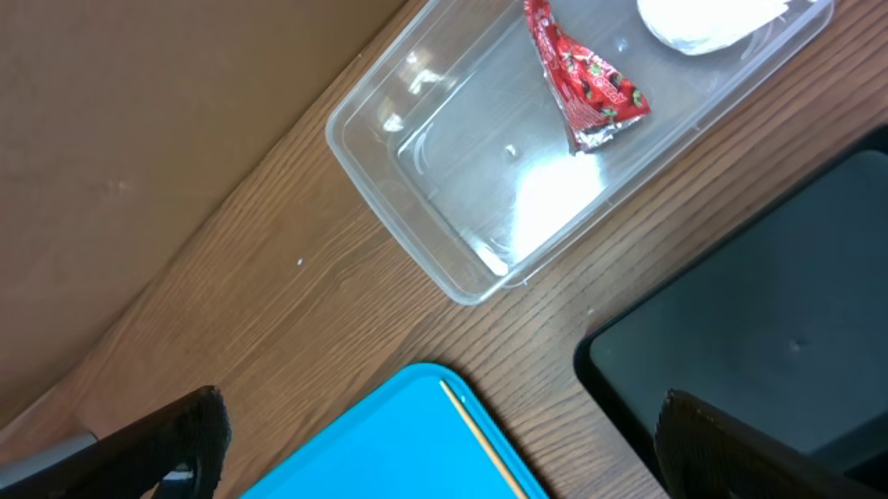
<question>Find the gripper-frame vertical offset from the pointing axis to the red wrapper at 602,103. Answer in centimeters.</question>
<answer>up: 3 centimeters</answer>
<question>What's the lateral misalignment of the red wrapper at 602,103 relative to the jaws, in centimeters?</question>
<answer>right: 13 centimeters</answer>
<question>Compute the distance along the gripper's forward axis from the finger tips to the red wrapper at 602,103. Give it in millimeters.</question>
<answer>approx. 304 millimeters</answer>
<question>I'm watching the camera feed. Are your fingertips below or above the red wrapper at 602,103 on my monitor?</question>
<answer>below</answer>
